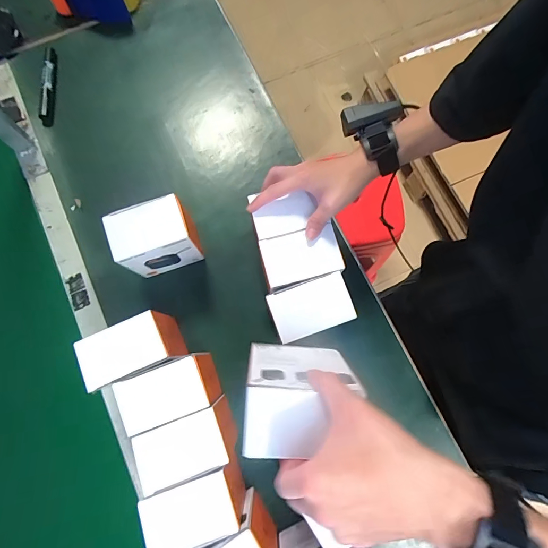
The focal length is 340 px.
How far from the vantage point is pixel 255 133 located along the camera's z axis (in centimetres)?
58.1

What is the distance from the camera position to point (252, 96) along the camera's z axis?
0.59 metres

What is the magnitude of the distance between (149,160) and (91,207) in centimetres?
12.4

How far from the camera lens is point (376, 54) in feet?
5.07

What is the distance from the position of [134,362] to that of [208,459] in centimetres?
14.0

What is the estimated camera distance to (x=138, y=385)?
397 mm

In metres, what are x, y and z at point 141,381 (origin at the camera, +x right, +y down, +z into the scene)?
(-0.156, 0.126, 0.398)

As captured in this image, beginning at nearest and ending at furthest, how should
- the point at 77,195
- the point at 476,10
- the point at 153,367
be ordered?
the point at 153,367 < the point at 77,195 < the point at 476,10

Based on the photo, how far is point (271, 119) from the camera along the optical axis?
0.59 meters

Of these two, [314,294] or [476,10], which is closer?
[314,294]

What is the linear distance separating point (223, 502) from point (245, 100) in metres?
0.60

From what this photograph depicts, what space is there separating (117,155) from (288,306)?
1.349 feet

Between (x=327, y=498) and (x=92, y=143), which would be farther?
(x=92, y=143)

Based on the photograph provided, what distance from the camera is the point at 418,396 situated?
1.681 ft

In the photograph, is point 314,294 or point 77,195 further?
point 77,195

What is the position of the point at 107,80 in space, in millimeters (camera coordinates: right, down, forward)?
(-296, -344, 602)

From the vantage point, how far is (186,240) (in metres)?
0.44

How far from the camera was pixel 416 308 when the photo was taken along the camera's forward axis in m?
0.51

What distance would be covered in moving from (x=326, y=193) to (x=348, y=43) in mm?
1468

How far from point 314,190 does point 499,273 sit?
21.3 cm

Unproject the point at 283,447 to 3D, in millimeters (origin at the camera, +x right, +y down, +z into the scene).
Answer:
(8, 146, 284)

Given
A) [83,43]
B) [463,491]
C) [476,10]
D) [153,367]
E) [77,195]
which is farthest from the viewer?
[476,10]

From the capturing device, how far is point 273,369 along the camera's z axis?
1.040 ft
